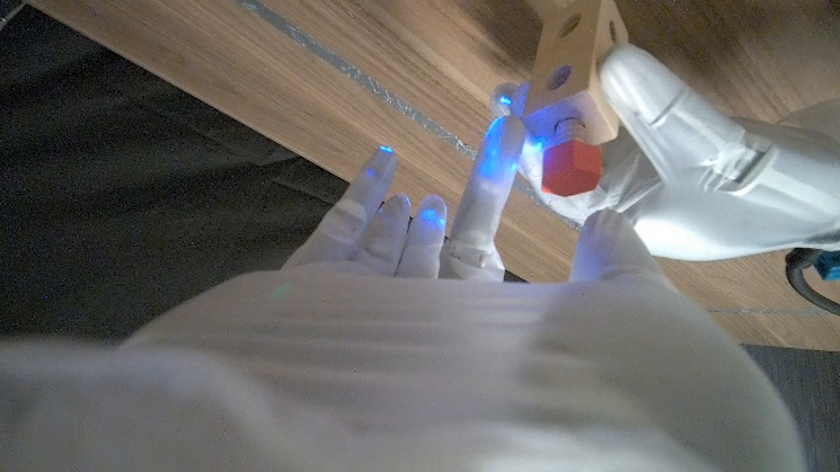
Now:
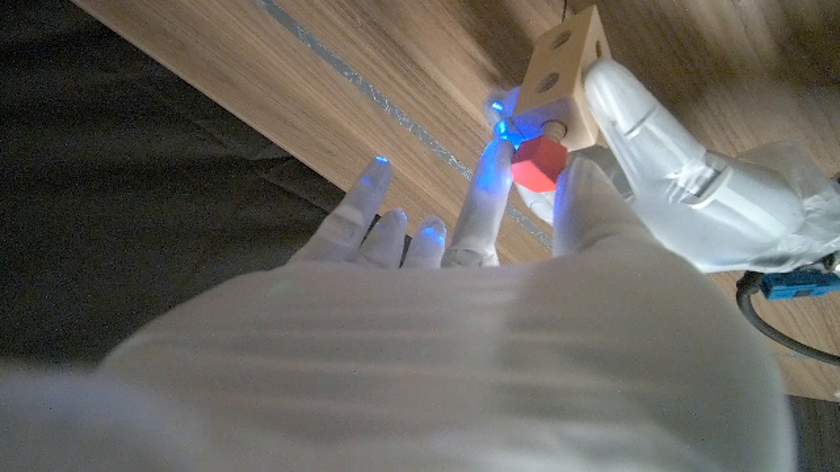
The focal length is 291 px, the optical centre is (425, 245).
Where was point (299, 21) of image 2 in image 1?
[291, 20]
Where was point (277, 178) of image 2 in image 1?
[288, 180]
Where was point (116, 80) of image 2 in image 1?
[124, 102]
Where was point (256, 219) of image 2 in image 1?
[272, 223]
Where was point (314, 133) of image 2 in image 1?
[318, 131]
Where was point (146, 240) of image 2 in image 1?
[172, 254]
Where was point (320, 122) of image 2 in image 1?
[323, 120]
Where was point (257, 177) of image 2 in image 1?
[268, 181]
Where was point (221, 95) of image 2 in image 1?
[224, 103]
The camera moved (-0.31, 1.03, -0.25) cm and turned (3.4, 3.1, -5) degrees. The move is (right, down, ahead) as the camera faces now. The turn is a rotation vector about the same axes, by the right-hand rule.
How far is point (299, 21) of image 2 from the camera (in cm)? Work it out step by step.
In image 1: (291, 20)
Lens distortion: small, but non-square pixels can throw off triangulation
Depth ≈ 30.4 cm
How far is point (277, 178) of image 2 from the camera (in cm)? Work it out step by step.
In image 1: (288, 180)
Lens distortion: small
With the camera's turn undone = (288, 180) rotated by (-3.4, -3.1, 5) degrees = (276, 184)
Parallax in y = 184 − 178 = 6 px, too small to triangulate
Depth ≈ 51.7 cm
